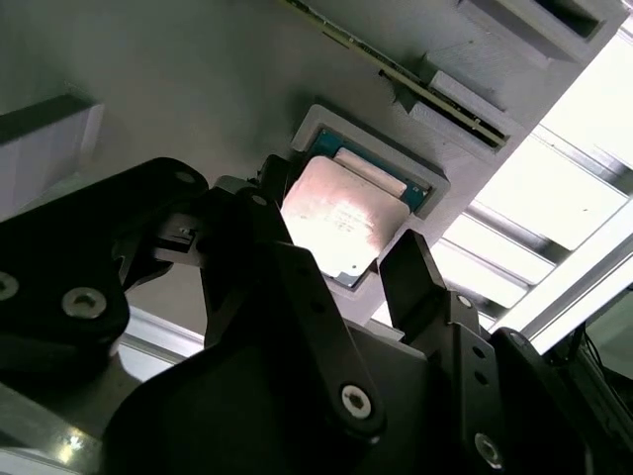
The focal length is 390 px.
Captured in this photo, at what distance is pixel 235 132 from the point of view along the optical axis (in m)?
0.148

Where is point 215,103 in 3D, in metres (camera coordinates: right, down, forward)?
(-0.037, -0.048, 0.143)

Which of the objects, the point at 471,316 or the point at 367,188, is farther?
the point at 367,188

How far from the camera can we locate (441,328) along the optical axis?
0.110 meters

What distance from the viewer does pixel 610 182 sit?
0.159 meters

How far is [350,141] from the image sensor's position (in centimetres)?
13.6

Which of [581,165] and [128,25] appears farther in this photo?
[581,165]

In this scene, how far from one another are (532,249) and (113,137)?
0.607ft

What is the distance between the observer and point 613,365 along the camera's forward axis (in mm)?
1181

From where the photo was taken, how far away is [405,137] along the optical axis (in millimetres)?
145

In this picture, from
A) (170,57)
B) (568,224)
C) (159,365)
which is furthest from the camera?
(159,365)

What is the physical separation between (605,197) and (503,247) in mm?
44

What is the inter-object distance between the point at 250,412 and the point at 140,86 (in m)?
0.125

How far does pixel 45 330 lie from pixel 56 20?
0.122 m

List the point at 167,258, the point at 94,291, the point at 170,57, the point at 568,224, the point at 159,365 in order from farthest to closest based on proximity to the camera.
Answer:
the point at 159,365 > the point at 568,224 > the point at 170,57 > the point at 167,258 > the point at 94,291

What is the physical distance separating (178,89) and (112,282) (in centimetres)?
9.4

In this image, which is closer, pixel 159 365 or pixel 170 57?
pixel 170 57

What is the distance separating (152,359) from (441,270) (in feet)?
0.552

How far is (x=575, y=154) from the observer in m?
0.153

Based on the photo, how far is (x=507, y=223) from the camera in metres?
0.170

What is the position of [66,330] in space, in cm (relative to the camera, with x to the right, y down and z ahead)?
(-3.9, 1.5, 6.0)

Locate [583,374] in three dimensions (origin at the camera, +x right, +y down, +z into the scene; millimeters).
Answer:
(650, 340, 940)

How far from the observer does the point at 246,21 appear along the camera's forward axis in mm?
129
